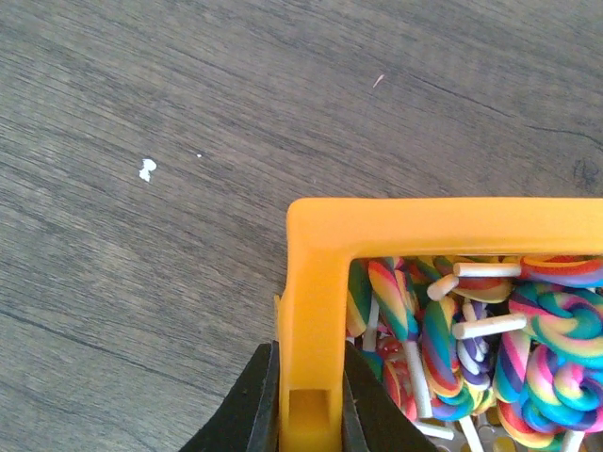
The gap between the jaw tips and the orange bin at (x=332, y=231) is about 4.4 centimetres.
